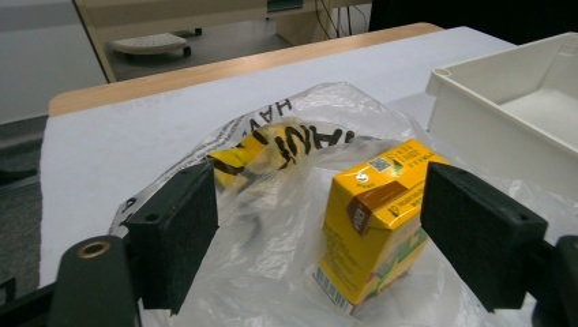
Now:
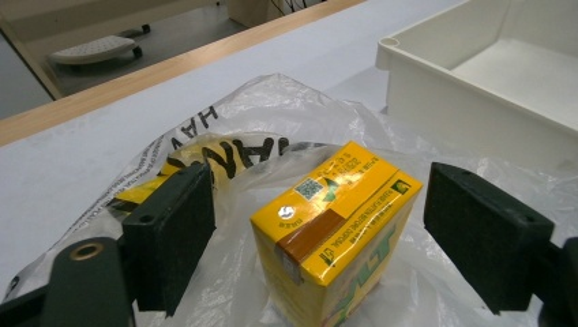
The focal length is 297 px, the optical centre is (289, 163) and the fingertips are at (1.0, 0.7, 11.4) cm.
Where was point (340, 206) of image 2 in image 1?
[403, 180]
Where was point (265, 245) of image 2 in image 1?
[339, 202]
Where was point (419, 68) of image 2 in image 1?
[467, 97]
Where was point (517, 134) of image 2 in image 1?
[552, 164]
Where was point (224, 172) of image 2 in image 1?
[303, 147]
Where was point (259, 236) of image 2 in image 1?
[337, 193]
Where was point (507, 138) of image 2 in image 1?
[542, 167]
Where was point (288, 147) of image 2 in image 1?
[353, 139]
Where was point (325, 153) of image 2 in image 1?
[386, 146]
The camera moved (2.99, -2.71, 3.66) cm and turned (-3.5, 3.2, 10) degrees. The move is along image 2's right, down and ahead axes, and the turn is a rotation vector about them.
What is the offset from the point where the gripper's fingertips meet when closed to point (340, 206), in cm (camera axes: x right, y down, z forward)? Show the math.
In image 1: (403, 180)
Lens distortion: small
Corrected for the turn = (403, 180) rotated by (3.5, -3.2, -10) degrees = (384, 144)
Shift in y = 144 - 206 = -62 px
Pixels from centre = 144 - 163 = -19 px
Depth = (focal length * move down - pixels from centre * move ahead) / shift = (297 * (-2.71) - (-19) * 3.66) / (-62) = (-804.87 - (-69.54)) / (-62) = -735.33 / (-62) = 11.9 cm
Right of the camera = (x - centre x) * depth / focal length = (340 - 289) * 11.9 / 297 = 2.0 cm
Down from the camera = (y - centre y) * depth / focal length = (206 - 163) * 11.9 / 297 = 1.7 cm
Offset = (right, down, depth) - fingertips = (2.0, 1.7, 11.9) - (1.0, 0.7, 11.4) = (1.0, 1.0, 0.5) cm
Would the fingertips close on that exact spot? maybe
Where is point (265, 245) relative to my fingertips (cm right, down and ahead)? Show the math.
In image 1: (339, 202)
Lens distortion: small
Corrected for the turn = (339, 202) rotated by (3.5, -3.2, -10) degrees = (326, 176)
Shift in y = 176 - 245 = -69 px
Pixels from centre = 176 - 163 = 13 px
Depth = (focal length * move down - pixels from centre * move ahead) / shift = (297 * (-2.71) - 13 * 3.66) / (-69) = (-804.87 - 47.58) / (-69) = -852.45 / (-69) = 12.4 cm
Right of the camera = (x - centre x) * depth / focal length = (265 - 289) * 12.4 / 297 = -1.0 cm
Down from the camera = (y - centre y) * depth / focal length = (245 - 163) * 12.4 / 297 = 3.4 cm
Offset = (right, down, depth) - fingertips = (-1.0, 3.4, 12.4) - (1.0, 0.7, 11.4) = (-2.0, 2.7, 1.0) cm
Would the fingertips close on that exact spot? no
